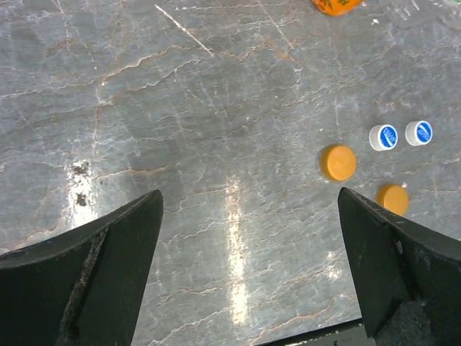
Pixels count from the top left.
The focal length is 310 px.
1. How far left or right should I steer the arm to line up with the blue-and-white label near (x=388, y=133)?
From here, 15.6 cm right.
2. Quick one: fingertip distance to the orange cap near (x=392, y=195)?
Something like 26.4 cm.
